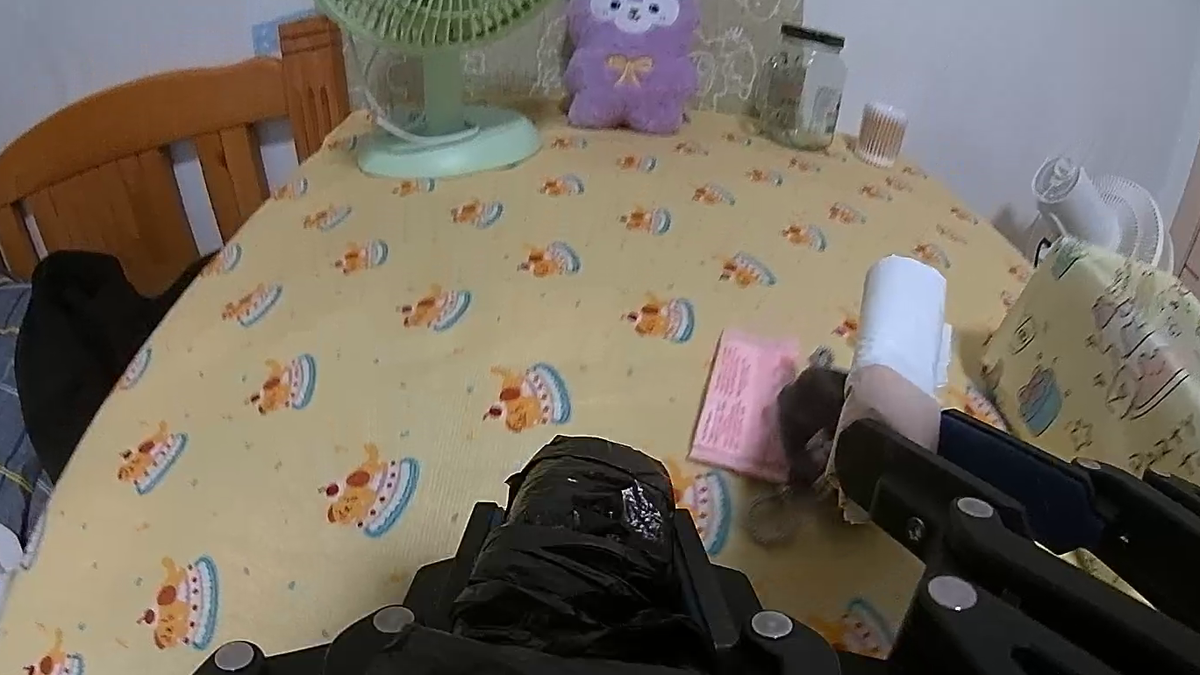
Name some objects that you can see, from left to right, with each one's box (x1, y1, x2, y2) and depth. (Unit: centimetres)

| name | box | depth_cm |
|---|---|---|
| pink tissue packet | [689, 330, 799, 483] | 20.8 |
| glass jar | [757, 25, 847, 150] | 48.4 |
| white paper roll | [853, 255, 950, 395] | 13.2 |
| cotton swab container | [854, 103, 907, 168] | 49.9 |

